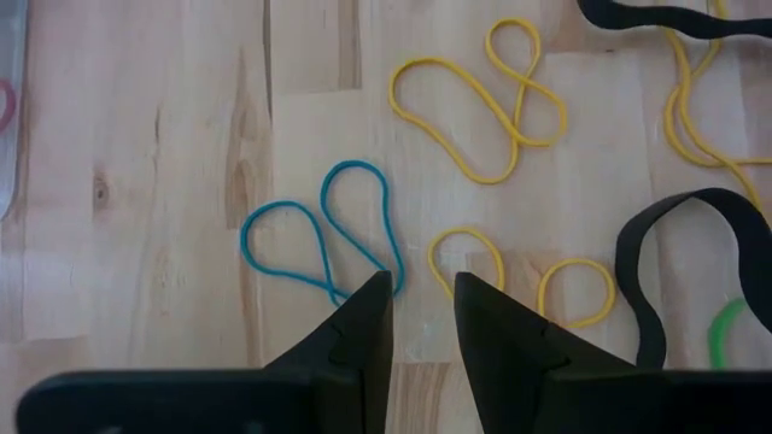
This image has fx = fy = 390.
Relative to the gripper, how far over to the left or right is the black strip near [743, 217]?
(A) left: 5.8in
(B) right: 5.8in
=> B
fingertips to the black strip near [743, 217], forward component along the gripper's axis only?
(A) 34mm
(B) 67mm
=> B
